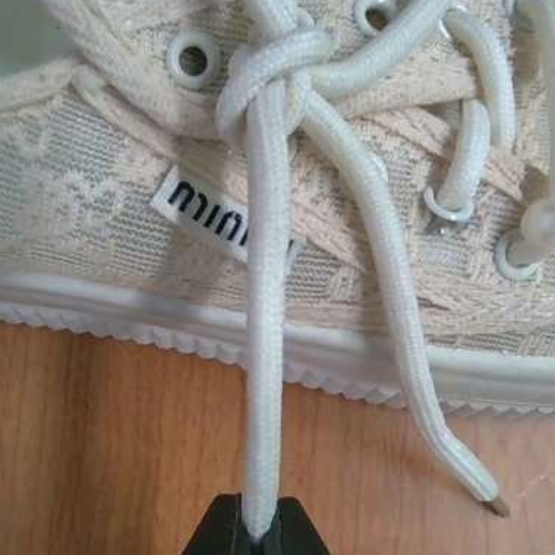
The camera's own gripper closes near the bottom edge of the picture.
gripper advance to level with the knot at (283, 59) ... 1.8 centimeters
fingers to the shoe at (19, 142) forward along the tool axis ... 1.8 centimeters
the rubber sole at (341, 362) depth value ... 11.0 centimeters
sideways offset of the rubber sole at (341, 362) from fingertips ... 1.6 centimeters right
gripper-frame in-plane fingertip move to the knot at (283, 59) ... 0.3 centimeters right, 7.1 centimeters up
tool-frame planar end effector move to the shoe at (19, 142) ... 3.6 centimeters left, 6.0 centimeters up
